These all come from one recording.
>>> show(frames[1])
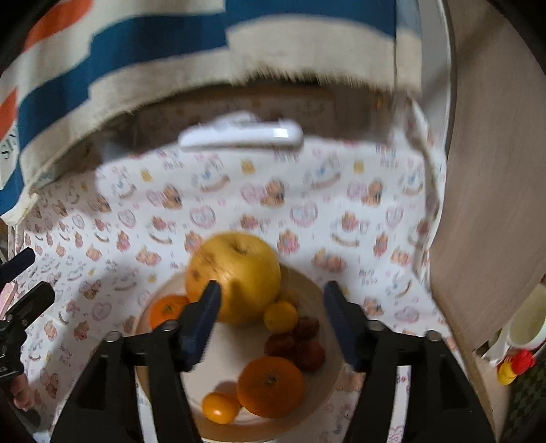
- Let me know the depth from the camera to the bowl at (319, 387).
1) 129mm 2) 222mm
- 1)
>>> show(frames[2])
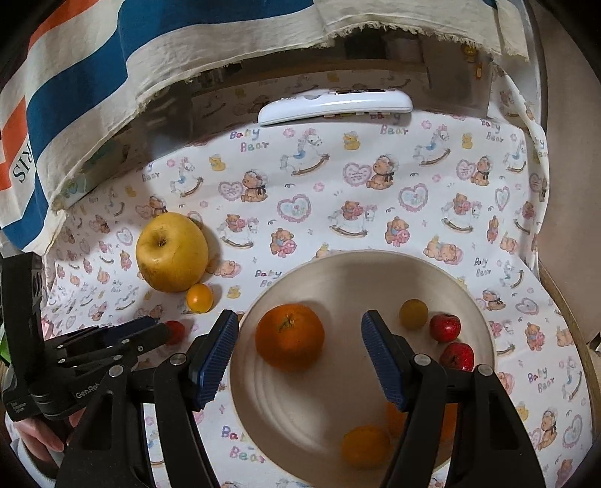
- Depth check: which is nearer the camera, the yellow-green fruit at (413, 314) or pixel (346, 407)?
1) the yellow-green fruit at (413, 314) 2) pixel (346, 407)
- 2)
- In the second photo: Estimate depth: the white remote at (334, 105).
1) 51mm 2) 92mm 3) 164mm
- 3)
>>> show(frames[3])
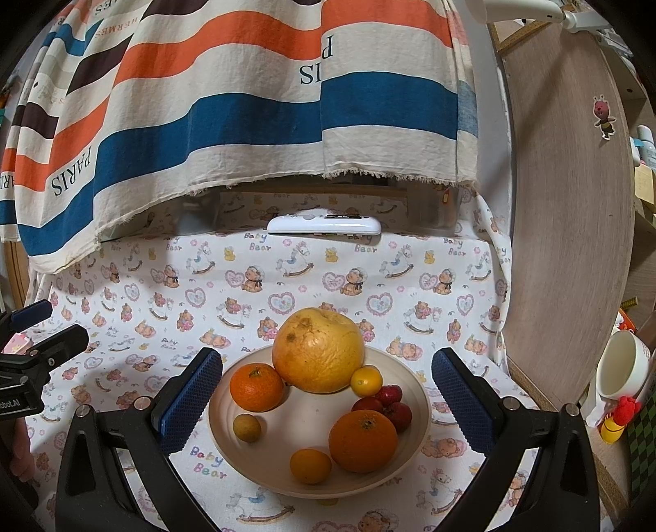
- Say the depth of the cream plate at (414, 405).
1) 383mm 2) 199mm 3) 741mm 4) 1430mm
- 2)
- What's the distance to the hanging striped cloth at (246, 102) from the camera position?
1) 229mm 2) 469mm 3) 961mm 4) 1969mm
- 1)
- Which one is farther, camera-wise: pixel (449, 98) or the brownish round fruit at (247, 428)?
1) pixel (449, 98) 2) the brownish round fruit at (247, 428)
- 1)
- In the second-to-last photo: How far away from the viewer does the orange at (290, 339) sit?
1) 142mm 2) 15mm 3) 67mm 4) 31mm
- 1)
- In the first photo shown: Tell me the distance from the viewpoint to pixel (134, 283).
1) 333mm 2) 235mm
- 2)
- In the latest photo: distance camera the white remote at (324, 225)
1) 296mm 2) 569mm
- 1)
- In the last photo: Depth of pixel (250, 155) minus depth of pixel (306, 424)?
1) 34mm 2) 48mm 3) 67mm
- 3)
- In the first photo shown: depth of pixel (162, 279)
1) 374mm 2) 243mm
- 2)
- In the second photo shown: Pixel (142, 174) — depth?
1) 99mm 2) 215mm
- 2)
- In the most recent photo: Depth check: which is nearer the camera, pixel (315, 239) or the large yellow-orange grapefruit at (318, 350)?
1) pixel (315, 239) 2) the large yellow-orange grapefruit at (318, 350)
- 2)
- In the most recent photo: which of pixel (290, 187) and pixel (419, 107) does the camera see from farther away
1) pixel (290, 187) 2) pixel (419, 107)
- 1)
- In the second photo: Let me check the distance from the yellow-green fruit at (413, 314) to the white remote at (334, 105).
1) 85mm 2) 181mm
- 2)
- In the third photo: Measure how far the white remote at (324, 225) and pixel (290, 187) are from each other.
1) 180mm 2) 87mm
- 1)
